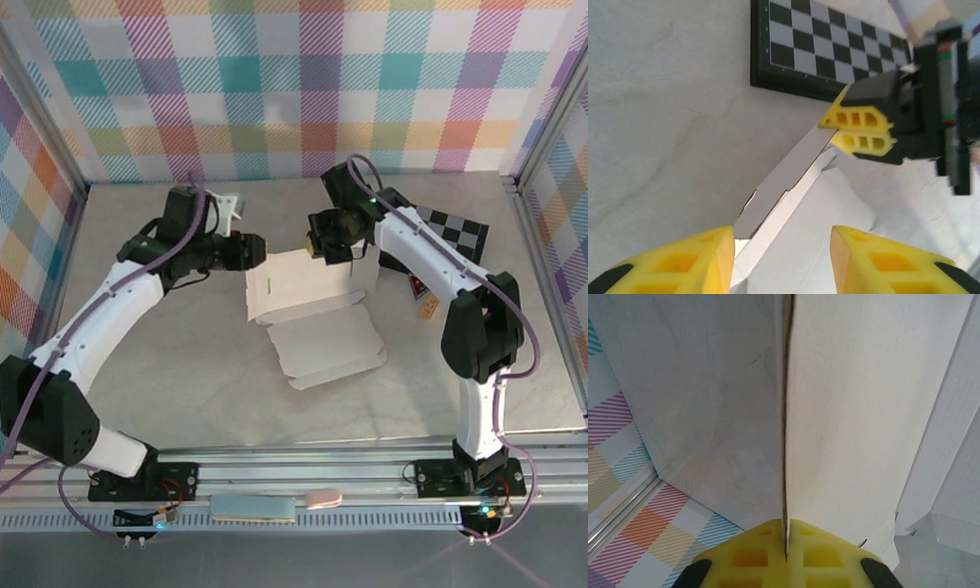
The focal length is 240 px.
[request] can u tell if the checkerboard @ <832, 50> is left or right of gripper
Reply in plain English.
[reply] Easy: right.
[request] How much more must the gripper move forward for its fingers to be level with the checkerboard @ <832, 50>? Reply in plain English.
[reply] 38.1 centimeters along the approach axis.
